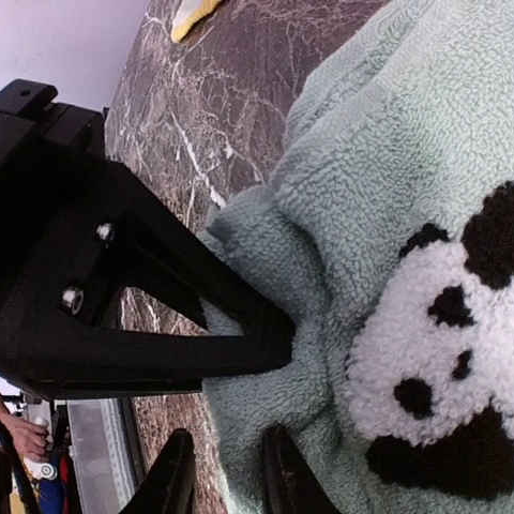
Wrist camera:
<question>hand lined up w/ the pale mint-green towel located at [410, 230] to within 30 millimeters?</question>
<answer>no</answer>
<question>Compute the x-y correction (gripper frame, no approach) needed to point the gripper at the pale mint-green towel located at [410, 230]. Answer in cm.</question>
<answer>right: 4.5 / up: 5.7</answer>
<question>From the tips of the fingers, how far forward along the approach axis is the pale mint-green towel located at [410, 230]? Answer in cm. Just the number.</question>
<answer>1.6</answer>
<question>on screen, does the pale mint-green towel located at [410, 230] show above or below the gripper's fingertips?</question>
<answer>above</answer>
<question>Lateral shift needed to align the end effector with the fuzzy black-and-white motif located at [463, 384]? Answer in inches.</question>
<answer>right: 2.0</answer>
